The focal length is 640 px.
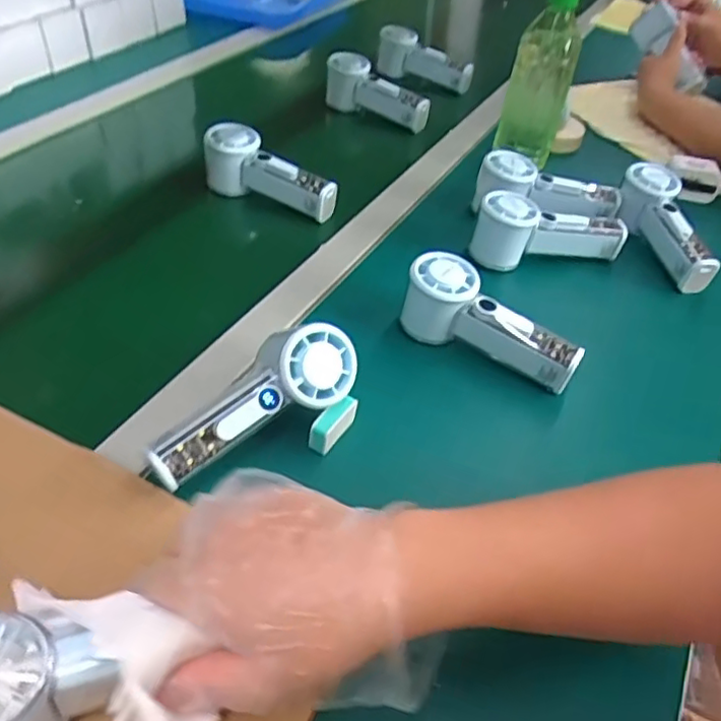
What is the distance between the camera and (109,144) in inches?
40.03

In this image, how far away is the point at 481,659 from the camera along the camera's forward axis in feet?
1.201

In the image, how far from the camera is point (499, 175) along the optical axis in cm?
65.3

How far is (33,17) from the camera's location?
0.845 meters

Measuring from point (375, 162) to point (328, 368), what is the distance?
0.589 metres

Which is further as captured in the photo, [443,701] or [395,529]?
[443,701]

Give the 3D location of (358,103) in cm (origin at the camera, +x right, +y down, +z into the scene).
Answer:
(-0.2, -35.0, 87.3)

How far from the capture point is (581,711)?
0.352 metres

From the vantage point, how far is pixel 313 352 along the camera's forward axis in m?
0.434

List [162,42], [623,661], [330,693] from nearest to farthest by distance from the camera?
[330,693]
[623,661]
[162,42]

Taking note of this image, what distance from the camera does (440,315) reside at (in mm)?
520

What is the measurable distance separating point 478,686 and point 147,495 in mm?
229

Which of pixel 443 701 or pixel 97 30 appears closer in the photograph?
pixel 443 701

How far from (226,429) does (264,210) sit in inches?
13.75

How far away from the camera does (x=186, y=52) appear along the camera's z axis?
3.669 feet

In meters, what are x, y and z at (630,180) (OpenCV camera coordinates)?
(0.290, -0.194, 0.691)

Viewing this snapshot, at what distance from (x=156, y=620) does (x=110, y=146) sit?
90.8 centimetres

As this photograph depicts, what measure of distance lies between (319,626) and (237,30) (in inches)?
46.17

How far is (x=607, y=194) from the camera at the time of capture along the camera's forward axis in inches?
27.39

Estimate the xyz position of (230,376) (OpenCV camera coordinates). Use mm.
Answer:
(-99, 12, 487)

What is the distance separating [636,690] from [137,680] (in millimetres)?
257

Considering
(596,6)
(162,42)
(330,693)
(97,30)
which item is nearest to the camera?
(330,693)

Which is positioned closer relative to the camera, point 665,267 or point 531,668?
point 531,668
